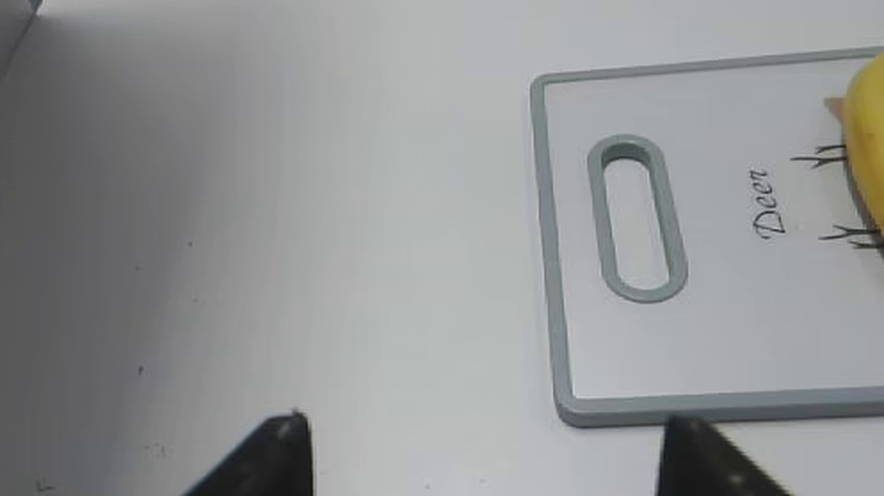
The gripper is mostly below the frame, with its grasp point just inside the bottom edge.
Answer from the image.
### Which way should the end effector shift to line up with the board at <694, 310>, left or right? Return JSON.
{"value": "right"}

### Question for the scene: gripper goes 120 mm ahead in its facing direction — is the board at <694, 310> still beyond it? Return JSON.
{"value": true}

